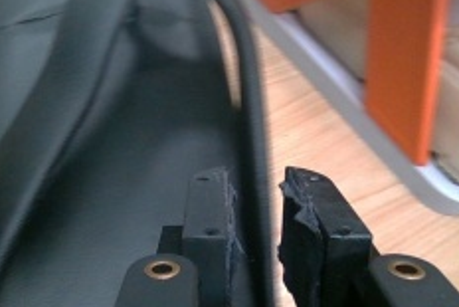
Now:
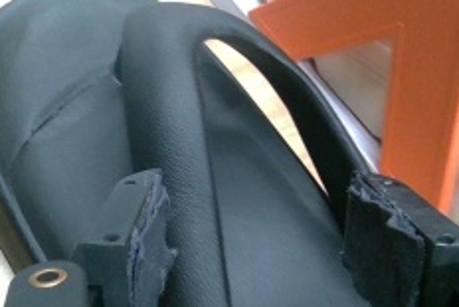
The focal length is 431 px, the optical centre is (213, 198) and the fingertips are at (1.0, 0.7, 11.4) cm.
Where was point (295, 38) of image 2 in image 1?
out of view
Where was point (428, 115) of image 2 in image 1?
[405, 48]
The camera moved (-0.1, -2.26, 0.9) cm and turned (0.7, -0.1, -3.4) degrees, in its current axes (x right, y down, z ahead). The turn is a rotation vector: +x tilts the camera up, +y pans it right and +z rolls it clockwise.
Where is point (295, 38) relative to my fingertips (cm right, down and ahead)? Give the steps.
In image 1: out of view, so can't triangulate
Depth ≈ 20.6 cm
Right of the camera = (x − centre x) × depth ÷ focal length = (295 − 213) × 20.6 ÷ 431 = 3.9 cm
Down from the camera = (y − centre y) × depth ÷ focal length = (38 − 198) × 20.6 ÷ 431 = -7.6 cm
Offset = (right, down, depth) − fingertips = (3.9, -7.6, 20.6) − (1.0, 0.7, 11.4) = (2.9, -8.3, 9.2) cm
Between the fingers? no
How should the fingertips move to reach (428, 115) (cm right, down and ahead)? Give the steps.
In image 1: (405, 48)
Lens distortion: small
Without the rotation = (405, 48) rotated by (-0.7, 0.1, 3.4) degrees = (414, 65)
Disparity in y = 65 − 115 = -50 px
Pixels from centre = 65 − 198 = -133 px
Depth = (focal length × move down − pixels from centre × move ahead) ÷ disparity = (431 × (-2.26) − (-133) × 0.9) ÷ (-50) = (-974.06 − (-119.7)) ÷ (-50) = -854.36 ÷ (-50) = 17.1 cm
Right of the camera = (x − centre x) × depth ÷ focal length = (428 − 213) × 17.1 ÷ 431 = 8.5 cm
Down from the camera = (y − centre y) × depth ÷ focal length = (115 − 198) × 17.1 ÷ 431 = -3.3 cm
Offset = (right, down, depth) − fingertips = (8.5, -3.3, 17.1) − (1.0, 0.7, 11.4) = (7.5, -4.0, 5.7) cm
Between the fingers? no
